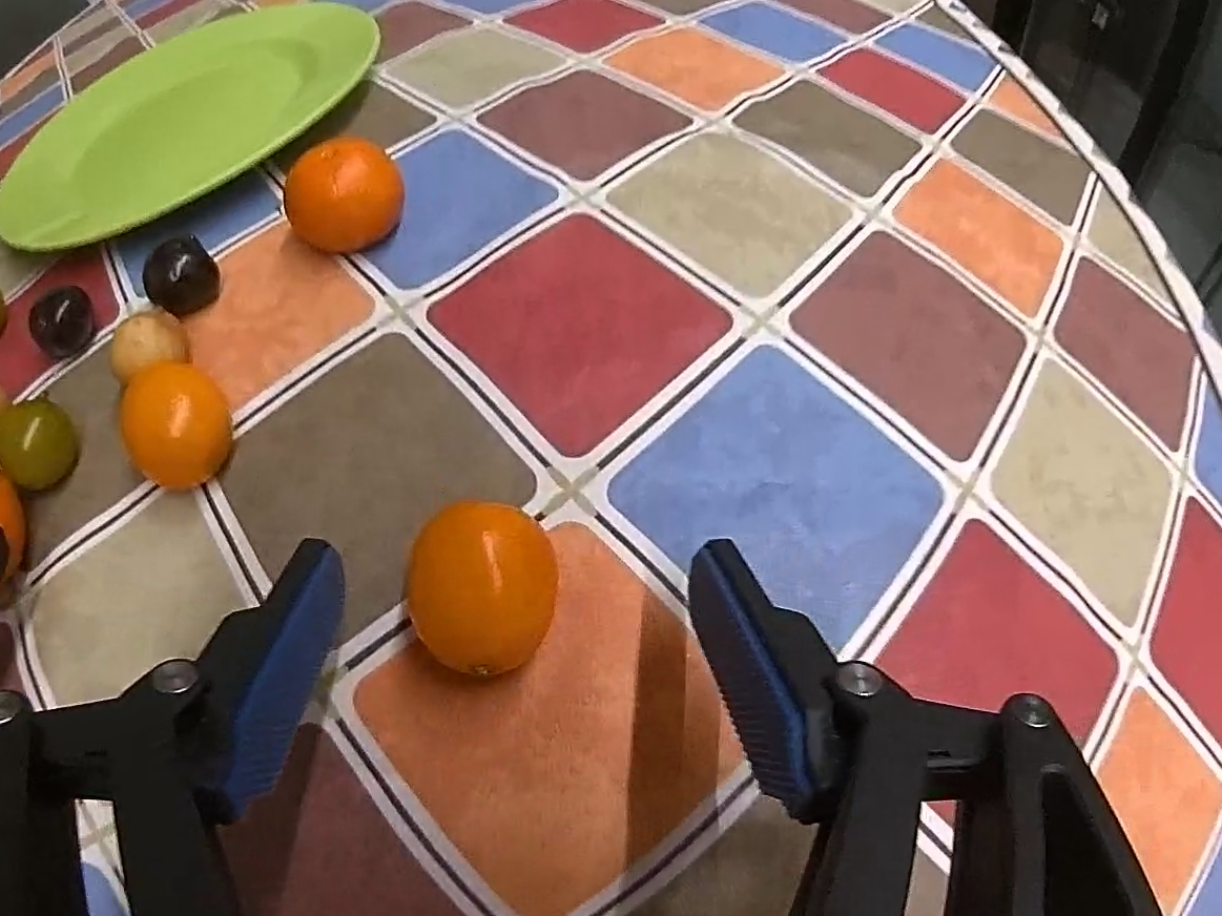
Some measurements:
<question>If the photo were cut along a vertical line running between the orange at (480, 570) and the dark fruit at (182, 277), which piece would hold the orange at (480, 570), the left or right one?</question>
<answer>right</answer>
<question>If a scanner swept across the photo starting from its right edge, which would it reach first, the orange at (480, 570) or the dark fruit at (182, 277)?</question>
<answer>the orange</answer>
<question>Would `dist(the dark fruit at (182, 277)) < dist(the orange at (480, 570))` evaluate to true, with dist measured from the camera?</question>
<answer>no</answer>
